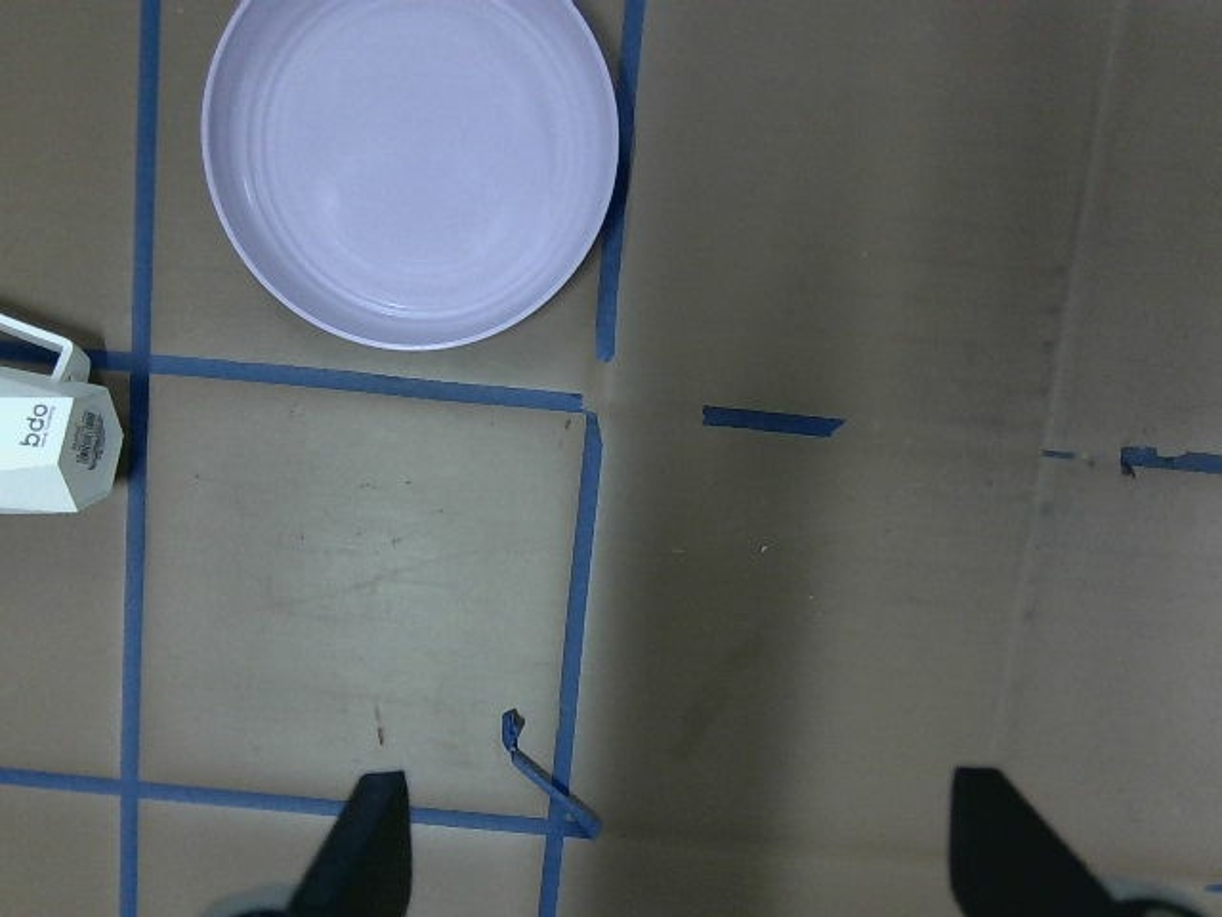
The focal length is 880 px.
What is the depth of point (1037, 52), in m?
0.439
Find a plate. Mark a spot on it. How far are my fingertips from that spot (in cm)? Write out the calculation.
Where the fingertips would meet: at (684, 779), depth ~ 16.0 cm
Plate: at (409, 153), depth ~ 44.1 cm
Ahead = object depth - fingertip depth = 44.1 - 16.0 = 28.1 cm
Right of the fingertips ~ -11.6 cm
Down from the fingertips ~ -21.0 cm
Straight-line distance = sqrt(ahead**2 + right**2 + down**2) = sqrt(28.1**2 + (-11.6)**2 + (-21.0)**2) = 36.9 cm
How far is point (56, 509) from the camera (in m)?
0.422
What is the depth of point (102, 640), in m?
0.483
